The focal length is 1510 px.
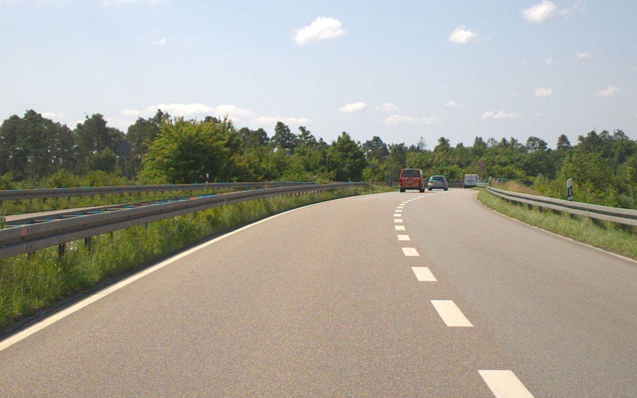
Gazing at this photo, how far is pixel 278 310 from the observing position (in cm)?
1612

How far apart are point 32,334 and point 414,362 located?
145 inches

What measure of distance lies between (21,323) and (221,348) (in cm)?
237

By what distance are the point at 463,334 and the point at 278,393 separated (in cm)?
416

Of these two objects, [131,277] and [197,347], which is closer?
[197,347]

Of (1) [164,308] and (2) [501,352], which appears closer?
(2) [501,352]

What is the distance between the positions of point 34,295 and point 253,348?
4.30 meters

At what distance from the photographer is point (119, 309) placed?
52.3 feet

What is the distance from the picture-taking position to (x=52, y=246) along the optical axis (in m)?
17.3

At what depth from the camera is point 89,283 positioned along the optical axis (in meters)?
18.0

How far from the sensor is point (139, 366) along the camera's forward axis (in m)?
11.6

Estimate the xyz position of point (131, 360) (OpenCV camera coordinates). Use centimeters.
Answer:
(-146, 126, 1182)

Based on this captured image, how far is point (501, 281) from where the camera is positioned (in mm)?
20575

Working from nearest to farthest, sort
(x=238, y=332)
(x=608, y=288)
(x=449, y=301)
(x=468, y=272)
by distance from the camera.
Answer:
(x=238, y=332) → (x=449, y=301) → (x=608, y=288) → (x=468, y=272)

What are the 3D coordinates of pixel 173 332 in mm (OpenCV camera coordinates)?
(-1333, 1219, 13886)

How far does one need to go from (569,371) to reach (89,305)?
21.1ft

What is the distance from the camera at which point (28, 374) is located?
1091cm

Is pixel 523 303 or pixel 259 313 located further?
pixel 523 303

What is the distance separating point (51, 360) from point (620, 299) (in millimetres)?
8580

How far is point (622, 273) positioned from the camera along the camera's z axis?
2269 centimetres

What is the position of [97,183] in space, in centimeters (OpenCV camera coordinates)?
(-1010, -73, 6897)

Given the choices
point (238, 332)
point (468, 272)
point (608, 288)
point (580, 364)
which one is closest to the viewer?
point (580, 364)

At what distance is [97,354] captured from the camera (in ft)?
39.9
